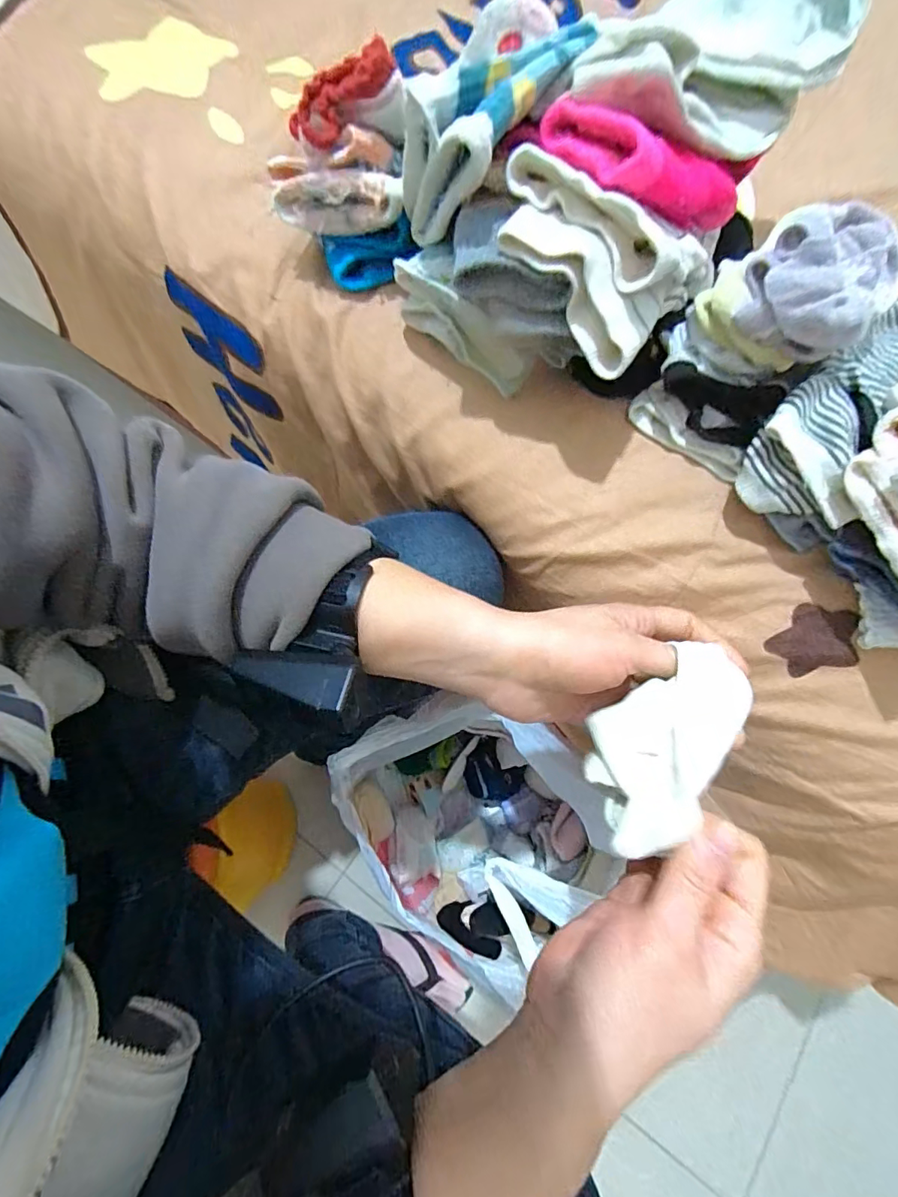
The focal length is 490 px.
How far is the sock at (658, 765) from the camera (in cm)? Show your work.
Edges: (674, 644), (673, 849)
Physical span ≈ 10.0 cm
Apparent span = √((674 − 673)² + (849 − 644)²) = 205 px
Distance = focal length × physical span ÷ apparent span = 490 × 10.0 ÷ 205 = 23.9 cm
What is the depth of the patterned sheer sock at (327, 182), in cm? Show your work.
Edges: (270, 182), (402, 182)
Physical span ≈ 8.0 cm
Apparent span = 402 − 270 = 132 px
Distance = focal length × physical span ÷ apparent span = 490 × 8.0 ÷ 132 = 29.7 cm
